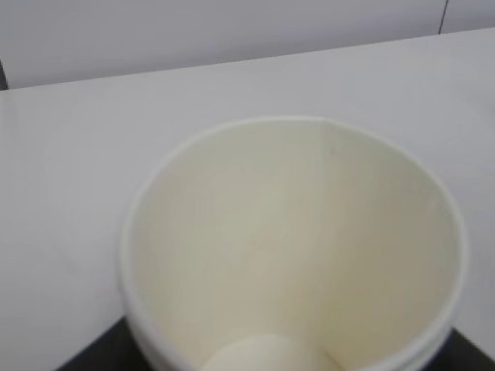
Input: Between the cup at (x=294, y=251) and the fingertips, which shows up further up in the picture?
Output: The cup at (x=294, y=251) is further up in the picture.
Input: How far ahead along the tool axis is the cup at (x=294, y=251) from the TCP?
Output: 0.8 inches from the fingertips.
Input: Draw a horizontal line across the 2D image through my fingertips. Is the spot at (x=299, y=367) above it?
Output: No.
